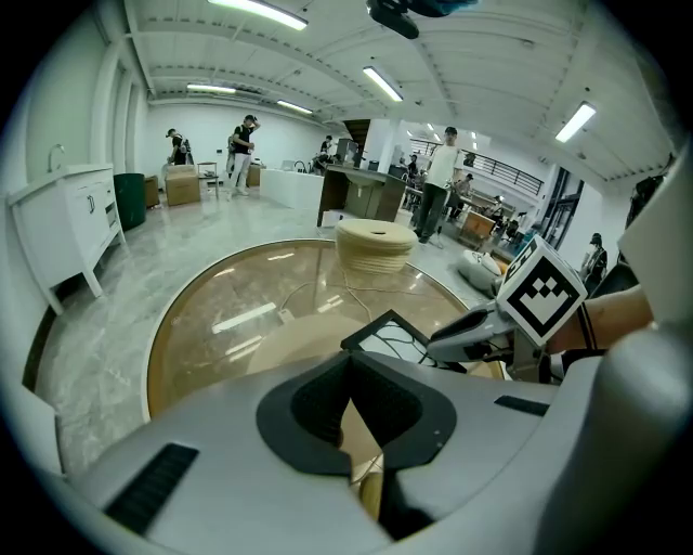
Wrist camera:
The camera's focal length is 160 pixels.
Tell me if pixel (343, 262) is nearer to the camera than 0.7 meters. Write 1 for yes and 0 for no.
1

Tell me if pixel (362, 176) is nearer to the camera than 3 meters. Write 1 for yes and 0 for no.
1

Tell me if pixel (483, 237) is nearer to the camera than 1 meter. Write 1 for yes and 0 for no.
0

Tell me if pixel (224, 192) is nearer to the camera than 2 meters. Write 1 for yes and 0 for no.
0

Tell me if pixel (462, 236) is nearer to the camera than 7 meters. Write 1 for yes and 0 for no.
1

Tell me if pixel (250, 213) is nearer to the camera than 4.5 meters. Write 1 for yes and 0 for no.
1

